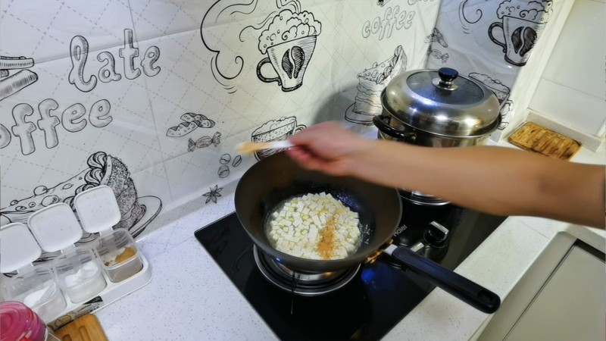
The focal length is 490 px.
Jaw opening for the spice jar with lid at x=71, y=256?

About 6.5 cm, judging by the image.

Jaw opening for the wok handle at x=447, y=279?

About 3.0 cm, judging by the image.

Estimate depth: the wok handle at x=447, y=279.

78.2 cm, roughly.

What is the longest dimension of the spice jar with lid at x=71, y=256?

Around 16.8 cm, longest side.

